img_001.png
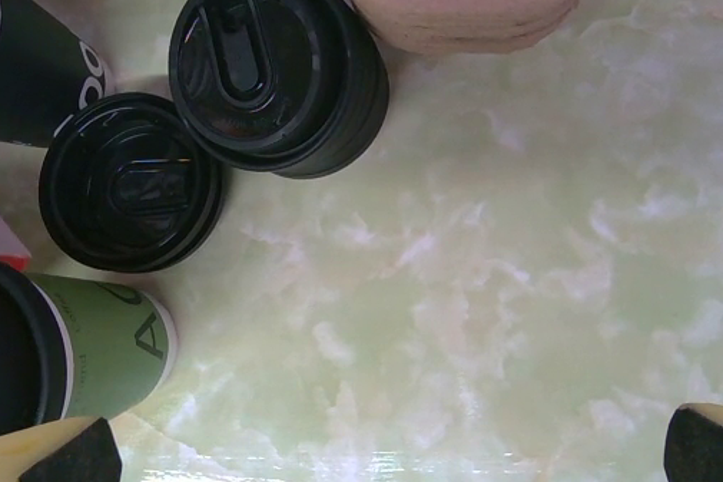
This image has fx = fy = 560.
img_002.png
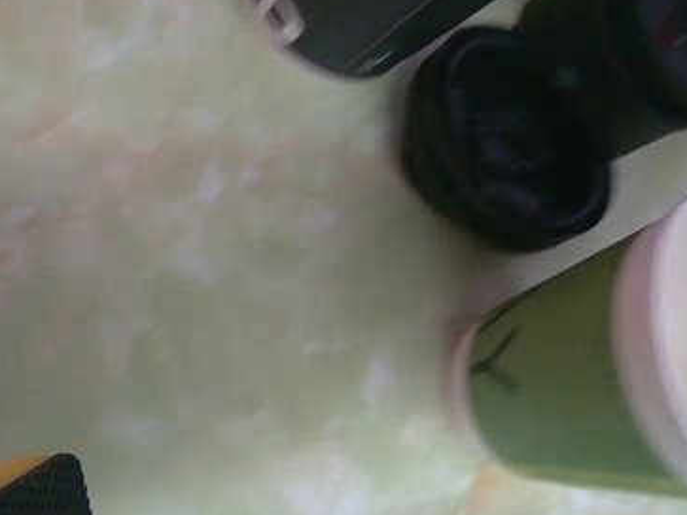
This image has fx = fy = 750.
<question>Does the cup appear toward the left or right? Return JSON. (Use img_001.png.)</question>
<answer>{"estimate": "left"}</answer>
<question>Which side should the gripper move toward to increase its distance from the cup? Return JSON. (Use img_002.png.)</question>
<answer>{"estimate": "left"}</answer>
